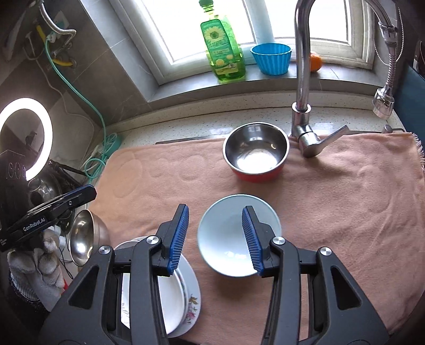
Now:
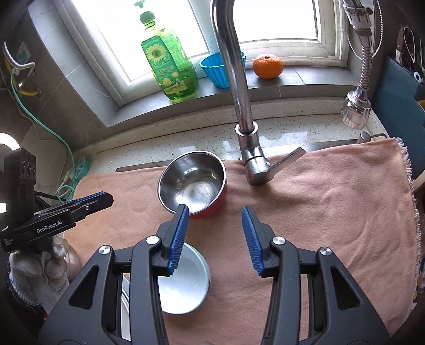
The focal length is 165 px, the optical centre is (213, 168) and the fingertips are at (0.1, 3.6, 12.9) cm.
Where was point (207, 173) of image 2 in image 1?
[267, 143]
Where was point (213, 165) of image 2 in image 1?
[274, 137]
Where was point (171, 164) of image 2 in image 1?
[235, 132]
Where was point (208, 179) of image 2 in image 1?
[267, 148]
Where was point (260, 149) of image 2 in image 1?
[310, 127]
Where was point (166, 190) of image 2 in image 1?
[230, 155]
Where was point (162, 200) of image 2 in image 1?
[228, 160]
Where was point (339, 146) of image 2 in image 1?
[368, 133]
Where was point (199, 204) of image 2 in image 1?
[260, 169]
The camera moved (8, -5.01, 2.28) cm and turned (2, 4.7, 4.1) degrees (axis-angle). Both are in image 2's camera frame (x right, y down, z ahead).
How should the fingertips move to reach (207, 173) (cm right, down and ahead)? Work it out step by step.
Match in image 1: (267, 143)
Lens distortion: small
Without the rotation = (267, 143) rotated by (-2, -4.7, -4.1) degrees = (251, 146)
Parallax in x = 251 - 207 = 44 px
Pixels from centre = 251 - 213 = 38 px
Depth = (focal length * move right - pixels from centre * move ahead) / parallax = (165 * 8 - 38 * 2.28) / 44 = (1320 - 86.64) / 44 = 1233.36 / 44 = 28.0 cm
Right of the camera = (x - centre x) * depth / focal length = (207 - 213) * 28.0 / 165 = -1.0 cm
Down from the camera = (y - centre y) * depth / focal length = (173 - 168) * 28.0 / 165 = 0.8 cm
From the fingertips = (right, down, depth) - fingertips = (-1.0, 0.8, 28.0) - (0.1, 3.6, 12.9) = (-1.1, -2.8, 15.1) cm
Would the fingertips close on that exact spot? no
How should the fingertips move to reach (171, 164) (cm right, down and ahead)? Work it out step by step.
Match in image 1: (235, 132)
Lens distortion: small
Without the rotation = (235, 132) rotated by (-2, -4.7, -4.1) degrees = (219, 137)
Parallax in x = 219 - 171 = 48 px
Pixels from centre = 219 - 213 = 6 px
Depth = (focal length * move right - pixels from centre * move ahead) / parallax = (165 * 8 - 6 * 2.28) / 48 = (1320 - 13.68) / 48 = 1306.32 / 48 = 27.2 cm
Right of the camera ≈ -7.2 cm
Down from the camera ≈ -0.6 cm
From the fingertips = (right, down, depth) - fingertips = (-7.2, -0.6, 27.2) - (0.1, 3.6, 12.9) = (-7.3, -4.2, 14.3) cm
Would the fingertips close on that exact spot? no
